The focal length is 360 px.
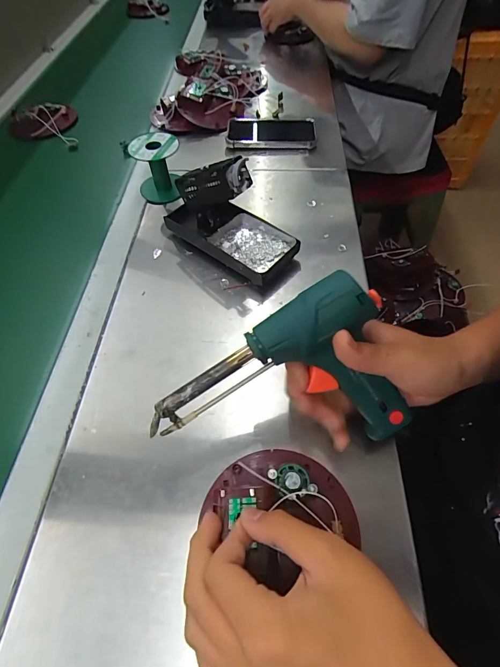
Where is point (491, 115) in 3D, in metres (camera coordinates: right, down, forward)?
(0.957, -0.863, 1.413)

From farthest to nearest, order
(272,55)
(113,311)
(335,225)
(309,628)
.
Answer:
(272,55), (335,225), (113,311), (309,628)

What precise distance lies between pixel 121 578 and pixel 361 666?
178mm

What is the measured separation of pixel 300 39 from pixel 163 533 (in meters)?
1.03

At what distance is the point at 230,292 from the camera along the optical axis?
0.43m

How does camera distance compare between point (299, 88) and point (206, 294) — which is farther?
point (299, 88)

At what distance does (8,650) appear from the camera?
0.800ft

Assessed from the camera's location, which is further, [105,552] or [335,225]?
[335,225]

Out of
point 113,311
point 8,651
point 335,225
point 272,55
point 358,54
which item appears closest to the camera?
point 8,651

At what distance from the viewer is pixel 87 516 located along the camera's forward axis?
293 millimetres

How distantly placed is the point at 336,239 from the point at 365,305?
0.24m

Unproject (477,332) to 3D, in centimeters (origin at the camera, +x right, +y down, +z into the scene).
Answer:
(19.6, -0.1, 30.7)

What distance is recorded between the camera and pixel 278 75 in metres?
0.85

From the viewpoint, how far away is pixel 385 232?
1.58 meters

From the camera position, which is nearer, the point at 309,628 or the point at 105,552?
the point at 309,628

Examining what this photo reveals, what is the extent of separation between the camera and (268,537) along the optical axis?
226 millimetres

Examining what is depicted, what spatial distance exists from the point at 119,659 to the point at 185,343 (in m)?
0.25

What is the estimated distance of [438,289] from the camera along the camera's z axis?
798 mm

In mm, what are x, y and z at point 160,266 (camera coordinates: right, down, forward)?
(-114, -86, 455)

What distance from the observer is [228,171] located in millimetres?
360

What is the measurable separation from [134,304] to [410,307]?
61.9 centimetres

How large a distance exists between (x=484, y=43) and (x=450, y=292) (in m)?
1.06

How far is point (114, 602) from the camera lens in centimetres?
25.8
